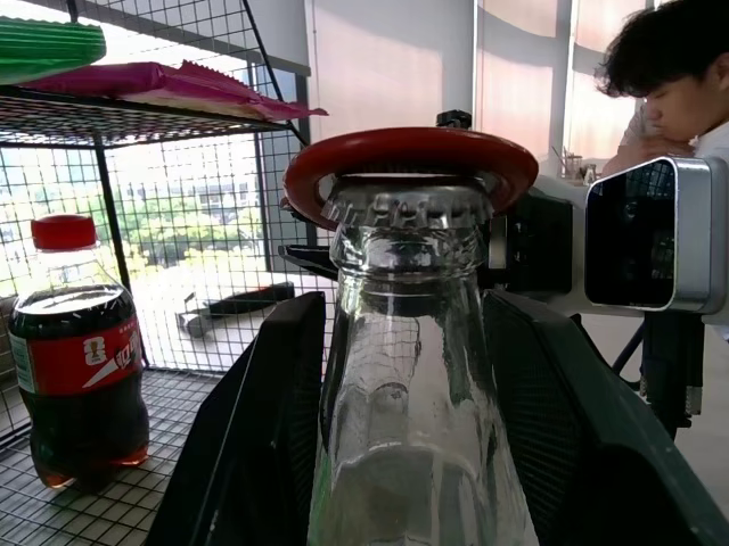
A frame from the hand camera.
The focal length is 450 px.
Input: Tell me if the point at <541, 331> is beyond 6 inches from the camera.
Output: no
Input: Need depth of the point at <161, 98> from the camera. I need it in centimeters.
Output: From where the picture was taken, the point at <161, 98> is about 18.9 centimeters away.
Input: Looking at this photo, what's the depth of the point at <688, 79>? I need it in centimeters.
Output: From the viewpoint of this photo, the point at <688, 79> is 86.6 centimeters away.
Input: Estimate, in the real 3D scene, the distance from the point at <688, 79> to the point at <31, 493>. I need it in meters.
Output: Going straight from the point at <688, 79> to the point at <31, 493> covers 1.136 meters.
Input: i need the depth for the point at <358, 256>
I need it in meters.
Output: The distance from the camera to the point at <358, 256> is 0.090 meters.
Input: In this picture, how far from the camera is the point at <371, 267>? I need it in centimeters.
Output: The depth of the point at <371, 267> is 8.9 centimeters.
